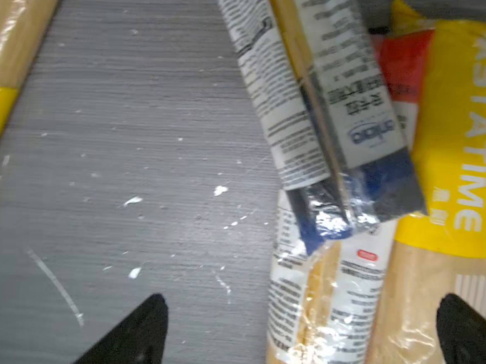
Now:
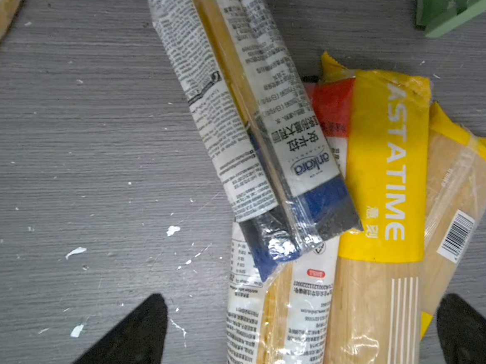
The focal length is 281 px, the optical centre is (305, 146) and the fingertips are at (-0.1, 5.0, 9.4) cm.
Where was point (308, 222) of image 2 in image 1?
[364, 199]
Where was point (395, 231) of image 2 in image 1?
[468, 220]
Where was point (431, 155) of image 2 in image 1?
out of view
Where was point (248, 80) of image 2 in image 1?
[303, 28]
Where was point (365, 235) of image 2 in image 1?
[430, 221]
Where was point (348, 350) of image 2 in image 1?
[398, 342]
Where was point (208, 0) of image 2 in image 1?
out of view
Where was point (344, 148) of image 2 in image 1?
[413, 116]
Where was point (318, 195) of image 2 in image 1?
[378, 169]
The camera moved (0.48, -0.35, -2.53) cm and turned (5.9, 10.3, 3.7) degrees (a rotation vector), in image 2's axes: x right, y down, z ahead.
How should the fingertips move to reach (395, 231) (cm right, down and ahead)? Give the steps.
In image 1: (468, 220)
Lens distortion: small
Corrected for the turn = (468, 220) rotated by (-5.9, -10.3, -3.7) degrees = (415, 236)
Shift in x = 415 - 395 = 20 px
Pixels from centre = 415 - 305 = 110 px
Depth = (focal length · move right - pixels from centre · move ahead) / shift = (281 · 0.48 - 110 · (-2.53)) / 20 = (134.88 - (-278.3)) / 20 = 413.18 / 20 = 20.7 cm
Right of the camera ≈ 6.6 cm
Down from the camera ≈ 5.9 cm
From the fingertips = (right, down, depth) - fingertips = (6.6, 5.9, 20.7) - (-0.1, 5.0, 9.4) = (6.7, 0.9, 11.3) cm
Is that point where the fingertips would close? no
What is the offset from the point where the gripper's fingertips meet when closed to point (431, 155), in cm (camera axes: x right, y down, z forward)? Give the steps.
In image 1: out of view, so can't triangulate
Depth by eye ≈ 23.3 cm
Right of the camera = (x - centre x) · depth / focal length = (431 - 305) · 23.3 / 281 = 10.4 cm
Down from the camera = (y - centre y) · depth / focal length = (155 - 146) · 23.3 / 281 = 0.7 cm
From the fingertips = (right, down, depth) - fingertips = (10.4, 0.7, 23.3) - (-0.1, 5.0, 9.4) = (10.5, -4.3, 13.9) cm
Is that point where the fingertips would close? no
